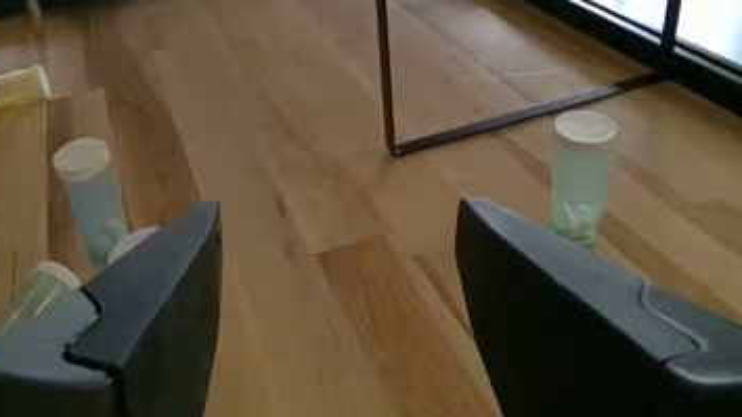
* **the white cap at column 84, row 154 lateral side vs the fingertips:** Left
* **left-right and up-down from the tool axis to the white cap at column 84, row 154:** 4.4 in left, 3.2 in down
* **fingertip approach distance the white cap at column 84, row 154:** 8.2 in
